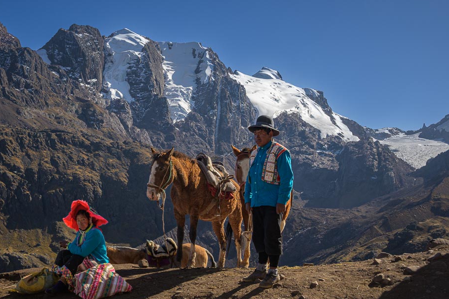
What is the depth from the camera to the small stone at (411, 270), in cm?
798.4
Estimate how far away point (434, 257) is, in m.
8.547
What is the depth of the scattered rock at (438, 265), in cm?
789.5
